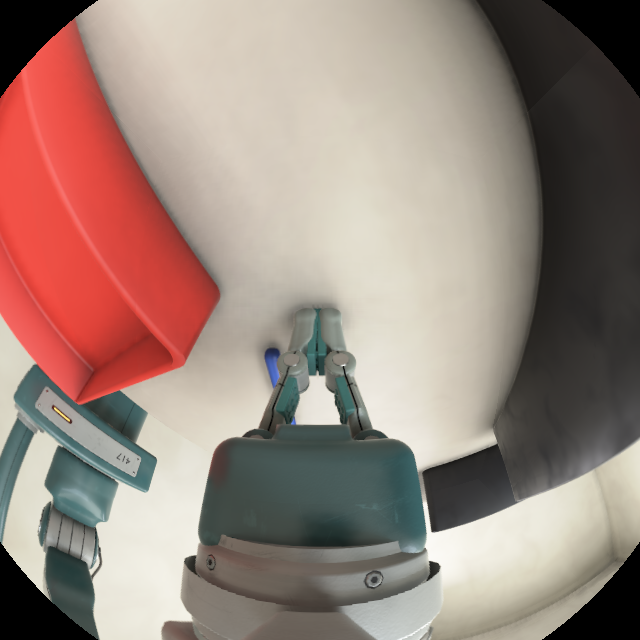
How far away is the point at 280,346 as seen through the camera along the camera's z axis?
142 millimetres

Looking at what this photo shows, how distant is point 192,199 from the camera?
86mm

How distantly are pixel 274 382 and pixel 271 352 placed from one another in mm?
26

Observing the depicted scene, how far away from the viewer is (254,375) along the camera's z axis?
16.1 centimetres

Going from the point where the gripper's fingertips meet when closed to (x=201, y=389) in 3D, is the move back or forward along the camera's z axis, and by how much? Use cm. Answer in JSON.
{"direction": "forward", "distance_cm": 5.7}

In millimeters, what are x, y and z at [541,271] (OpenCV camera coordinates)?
(137, -30, 97)

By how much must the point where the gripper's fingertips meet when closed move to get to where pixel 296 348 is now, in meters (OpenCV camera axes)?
(-0.009, 0.006, -0.020)

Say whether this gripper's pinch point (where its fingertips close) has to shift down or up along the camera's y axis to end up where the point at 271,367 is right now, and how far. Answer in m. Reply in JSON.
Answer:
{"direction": "down", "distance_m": 0.023}

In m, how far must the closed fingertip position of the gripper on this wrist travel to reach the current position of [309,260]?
0.036

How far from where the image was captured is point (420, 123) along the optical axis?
2.58 inches

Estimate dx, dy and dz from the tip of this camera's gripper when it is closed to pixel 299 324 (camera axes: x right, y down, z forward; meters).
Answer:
(-0.009, -0.004, -0.007)

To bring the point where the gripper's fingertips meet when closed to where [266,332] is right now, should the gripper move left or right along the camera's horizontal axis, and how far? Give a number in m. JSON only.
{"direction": "left", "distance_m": 0.030}

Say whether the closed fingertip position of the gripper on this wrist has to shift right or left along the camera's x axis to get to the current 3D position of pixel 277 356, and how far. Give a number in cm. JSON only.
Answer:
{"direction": "left", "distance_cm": 2.4}

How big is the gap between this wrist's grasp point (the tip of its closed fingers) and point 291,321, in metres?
0.019

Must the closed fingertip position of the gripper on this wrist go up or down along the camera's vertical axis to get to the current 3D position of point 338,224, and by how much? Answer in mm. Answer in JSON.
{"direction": "up", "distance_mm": 48}

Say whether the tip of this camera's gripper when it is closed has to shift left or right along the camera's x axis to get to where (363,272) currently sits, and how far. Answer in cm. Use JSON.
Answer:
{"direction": "right", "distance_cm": 2.2}

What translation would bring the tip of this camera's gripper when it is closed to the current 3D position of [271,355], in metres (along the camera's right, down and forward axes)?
(-0.028, 0.015, 0.015)

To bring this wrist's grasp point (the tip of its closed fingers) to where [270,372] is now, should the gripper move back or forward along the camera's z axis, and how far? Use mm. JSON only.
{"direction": "forward", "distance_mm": 23}
